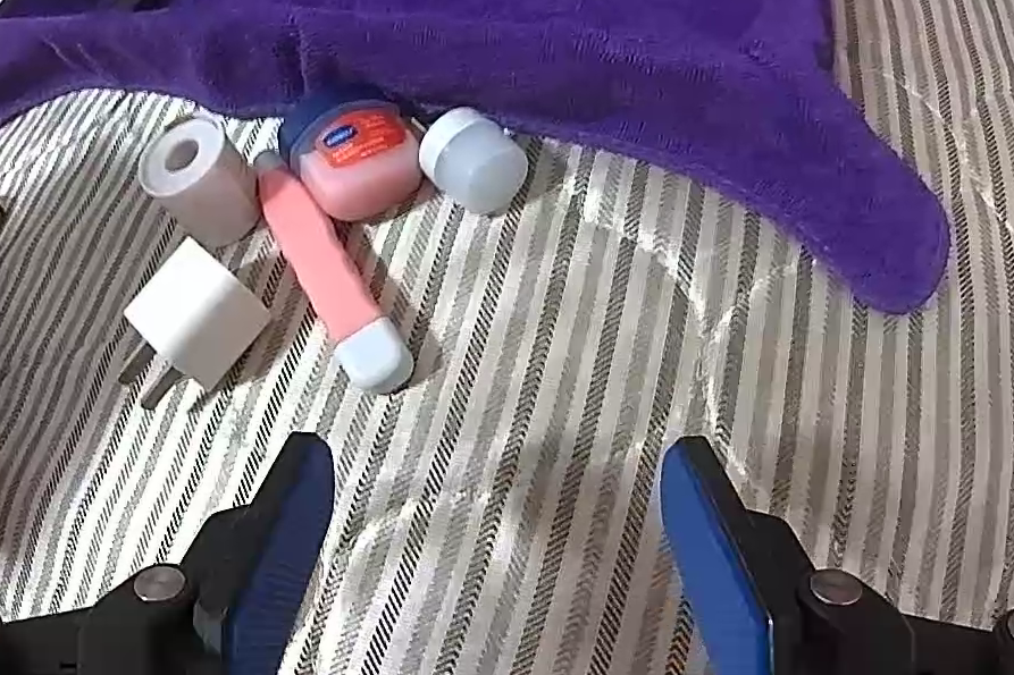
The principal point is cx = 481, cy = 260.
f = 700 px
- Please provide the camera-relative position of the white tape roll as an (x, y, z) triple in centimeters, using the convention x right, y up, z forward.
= -8.4, 2.6, 17.8
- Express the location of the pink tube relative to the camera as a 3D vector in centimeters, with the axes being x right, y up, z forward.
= -4.6, -0.1, 17.9
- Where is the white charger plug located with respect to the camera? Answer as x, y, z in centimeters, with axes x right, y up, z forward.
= -7.6, -1.2, 16.4
